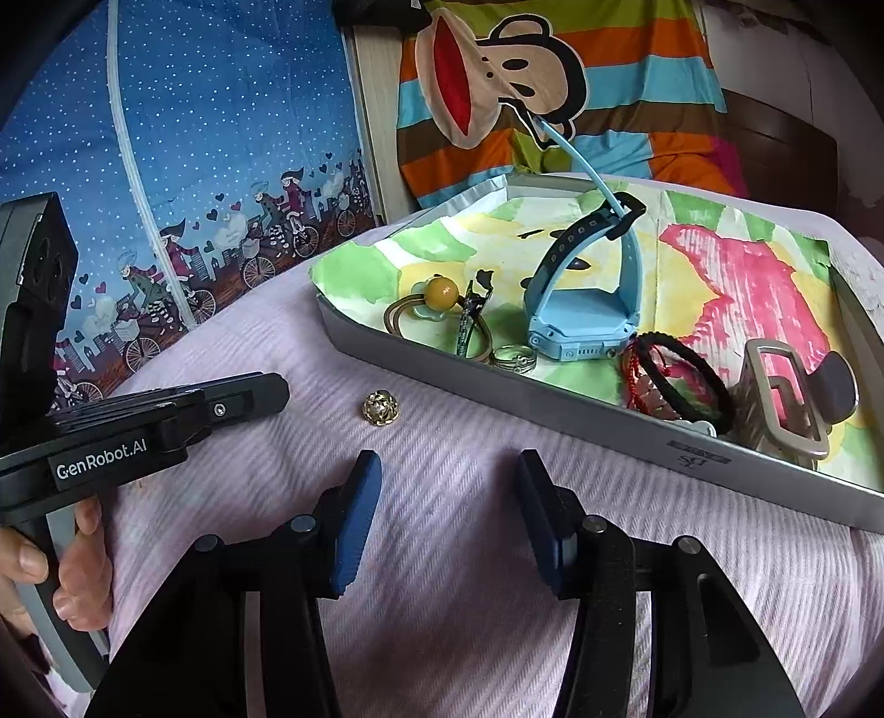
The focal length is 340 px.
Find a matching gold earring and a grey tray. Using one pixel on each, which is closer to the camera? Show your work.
Matching gold earring: pixel (377, 409), depth ≈ 13.5 cm
Grey tray: pixel (553, 409), depth ≈ 10.9 cm
Compare the depths: 10.9 < 13.5
Closer to the camera: grey tray
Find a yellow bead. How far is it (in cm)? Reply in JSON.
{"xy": [440, 291], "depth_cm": 16.7}
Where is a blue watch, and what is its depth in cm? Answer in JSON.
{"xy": [586, 310], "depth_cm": 14.3}
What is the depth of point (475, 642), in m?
0.076
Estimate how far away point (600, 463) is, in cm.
10.7
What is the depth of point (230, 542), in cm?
9.7
